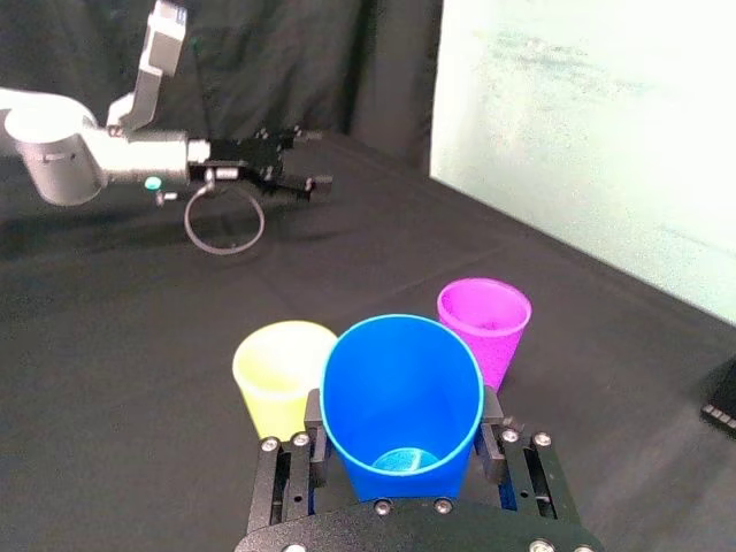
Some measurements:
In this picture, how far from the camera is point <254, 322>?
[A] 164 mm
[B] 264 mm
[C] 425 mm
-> [C]
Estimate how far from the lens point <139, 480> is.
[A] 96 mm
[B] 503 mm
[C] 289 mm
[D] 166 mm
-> [C]
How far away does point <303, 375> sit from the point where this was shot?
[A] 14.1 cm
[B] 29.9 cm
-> [B]
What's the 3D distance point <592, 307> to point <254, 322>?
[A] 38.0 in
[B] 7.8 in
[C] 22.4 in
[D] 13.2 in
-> [D]
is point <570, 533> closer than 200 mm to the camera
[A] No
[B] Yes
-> [B]
